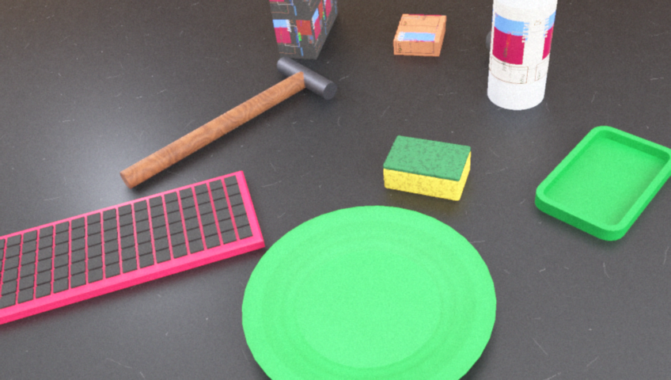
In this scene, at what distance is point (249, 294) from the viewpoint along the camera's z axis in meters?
0.673

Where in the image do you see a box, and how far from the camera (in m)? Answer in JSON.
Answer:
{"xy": [419, 35], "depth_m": 0.999}

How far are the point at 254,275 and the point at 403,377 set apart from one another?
0.195 meters

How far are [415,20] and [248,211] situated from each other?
1.499ft

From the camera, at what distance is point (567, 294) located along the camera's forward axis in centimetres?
65.4

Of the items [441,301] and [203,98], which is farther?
[203,98]

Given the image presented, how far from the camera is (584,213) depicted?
728mm

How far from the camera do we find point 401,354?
62.0 centimetres

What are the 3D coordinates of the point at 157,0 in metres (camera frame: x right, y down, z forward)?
(-0.343, -0.364, 1.243)

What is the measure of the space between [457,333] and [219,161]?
408 mm

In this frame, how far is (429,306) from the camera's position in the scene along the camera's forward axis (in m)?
0.656

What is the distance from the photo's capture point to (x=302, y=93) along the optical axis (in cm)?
96.4

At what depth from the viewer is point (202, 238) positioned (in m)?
0.746

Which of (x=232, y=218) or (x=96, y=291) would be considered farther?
(x=232, y=218)

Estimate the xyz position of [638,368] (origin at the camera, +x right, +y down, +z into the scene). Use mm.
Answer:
(276, 162, 588)

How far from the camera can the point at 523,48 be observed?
2.680ft

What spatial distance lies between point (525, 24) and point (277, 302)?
450mm

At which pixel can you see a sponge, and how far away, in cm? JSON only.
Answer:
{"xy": [427, 167], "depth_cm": 76.0}

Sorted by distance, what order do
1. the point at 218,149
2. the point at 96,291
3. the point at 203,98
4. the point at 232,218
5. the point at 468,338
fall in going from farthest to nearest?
1. the point at 203,98
2. the point at 218,149
3. the point at 232,218
4. the point at 96,291
5. the point at 468,338
